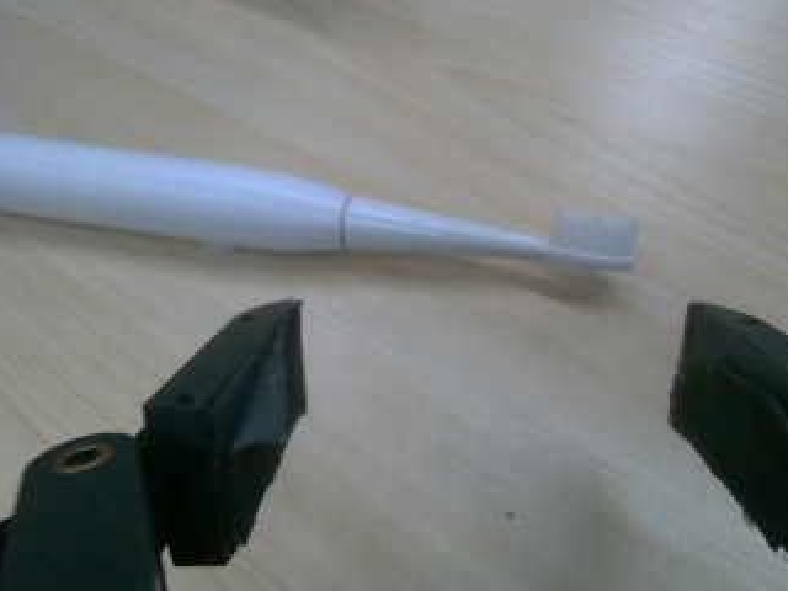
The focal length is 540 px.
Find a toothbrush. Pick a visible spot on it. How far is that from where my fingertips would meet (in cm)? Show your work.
Where the fingertips would meet: at (481, 336), depth ≈ 11.2 cm
Toothbrush: at (227, 205), depth ≈ 15.8 cm
Ahead = object depth - fingertip depth = 15.8 - 11.2 = 4.6 cm
Right of the fingertips ≈ -7.1 cm
Down from the fingertips ≈ -3.5 cm
Distance = √(ahead² + right² + down²) = √(4.6² + (-7.1)² + (-3.5)²) = 9.2 cm
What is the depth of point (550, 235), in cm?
15.6
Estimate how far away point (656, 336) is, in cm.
15.5
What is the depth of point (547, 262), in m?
0.157
